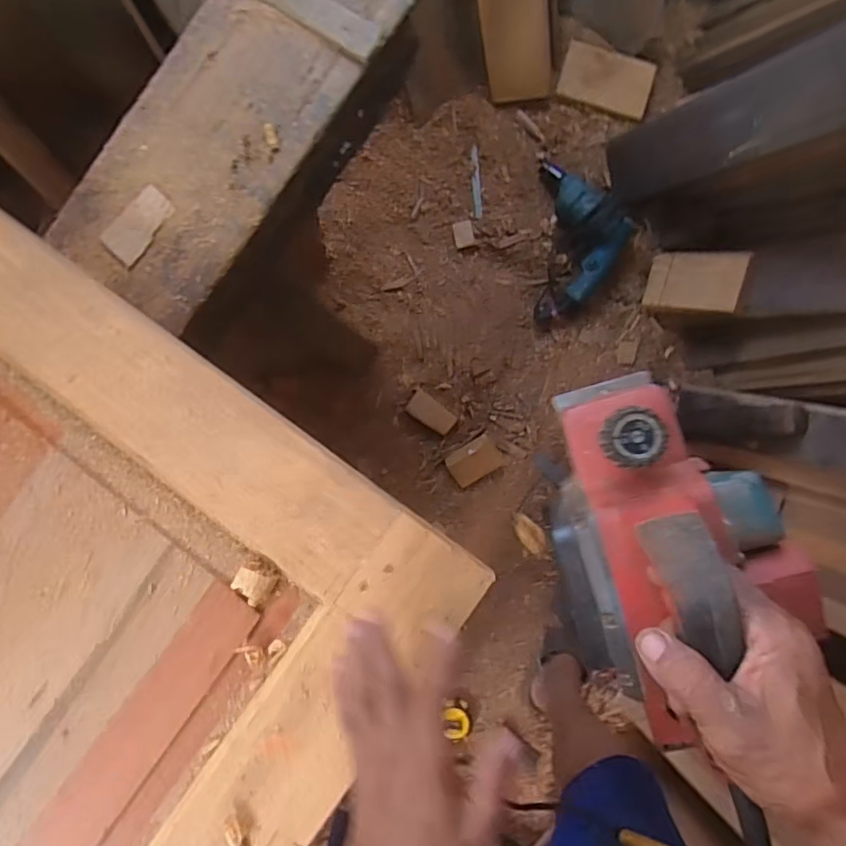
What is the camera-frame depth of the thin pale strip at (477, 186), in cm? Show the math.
Opposite edges: (473, 144), (478, 219)
True size across the line of sight ~ 14.8 cm
Size in pixels = sqrt((478 - 473)**2 + (219 - 144)**2) = 75 px
Focal length ~ 590 px
Depth = focal length * true size / size in pixels = 590 * 14.8 / 75 = 116.4 cm
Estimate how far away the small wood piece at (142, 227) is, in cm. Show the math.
Opposite edges: (167, 197), (112, 256)
True size across the line of sight ~ 8.1 cm
Size in pixels = sqrt((167 - 112)**2 + (256 - 197)**2) = 81 px
Depth = focal length * true size / size in pixels = 590 * 8.1 / 81 = 59.0 cm
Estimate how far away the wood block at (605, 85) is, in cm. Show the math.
Opposite edges: (561, 66), (650, 94)
True size across the line of sight ~ 17.3 cm
Size in pixels = sqrt((650 - 561)**2 + (94 - 66)**2) = 93 px
Depth = focal length * true size / size in pixels = 590 * 17.3 / 93 = 109.8 cm
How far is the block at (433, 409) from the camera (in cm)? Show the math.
Opposite edges: (410, 398), (452, 429)
True size across the line of sight ~ 10.2 cm
Size in pixels = sqrt((452 - 410)**2 + (429 - 398)**2) = 52 px
Depth = focal length * true size / size in pixels = 590 * 10.2 / 52 = 115.7 cm
